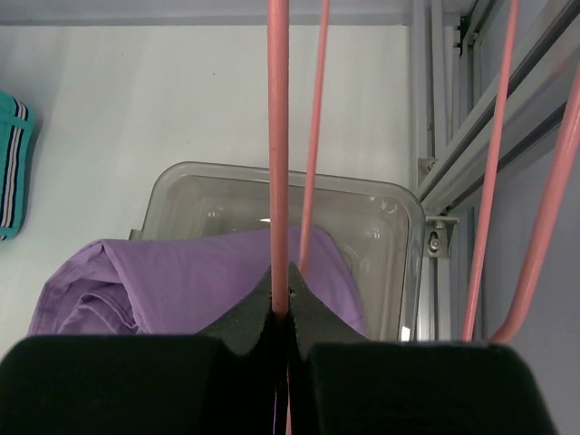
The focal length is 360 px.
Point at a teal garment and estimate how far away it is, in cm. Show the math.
Pixel: (16, 118)
Endpoints: (17, 100), (17, 233)
Apparent size = 233 − 100 = 133 px
Real size ≈ 19.8 cm
Depth = focal length × real size / apparent size = 360 × 19.8 / 133 = 53.6 cm
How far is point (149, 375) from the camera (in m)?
0.032
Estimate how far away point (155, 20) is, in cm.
58.8
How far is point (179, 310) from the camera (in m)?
0.272
